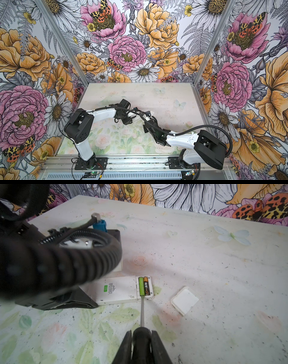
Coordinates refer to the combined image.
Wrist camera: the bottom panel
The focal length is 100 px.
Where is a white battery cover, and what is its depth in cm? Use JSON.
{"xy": [184, 301], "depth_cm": 20.3}
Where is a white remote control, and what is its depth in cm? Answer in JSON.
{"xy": [118, 290], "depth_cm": 21.5}
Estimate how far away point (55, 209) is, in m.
0.487
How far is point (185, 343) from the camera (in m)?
0.166
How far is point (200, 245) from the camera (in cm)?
29.7
